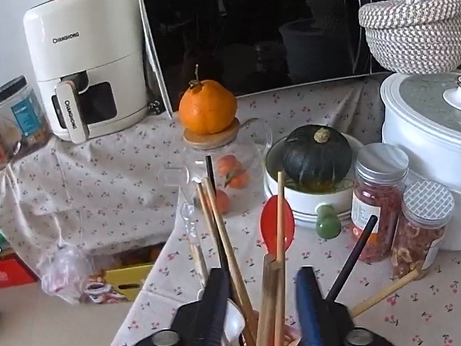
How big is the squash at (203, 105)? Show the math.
Physical size ≈ 7.5 cm
Edges: (185, 128), (221, 85)
Size in pixels = √((221 - 185)² + (128 - 85)²) = 56 px
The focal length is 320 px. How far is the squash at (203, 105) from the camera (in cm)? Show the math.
Distance from the camera = focal length × physical size / size in pixels = 320 × 7.5 / 56 = 42.9 cm
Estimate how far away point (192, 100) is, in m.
0.40
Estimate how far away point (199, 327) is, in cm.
8.4
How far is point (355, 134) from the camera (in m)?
0.67
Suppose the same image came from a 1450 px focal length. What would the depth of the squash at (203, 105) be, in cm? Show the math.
Distance from the camera = focal length × physical size / size in pixels = 1450 × 7.5 / 56 = 194.2 cm
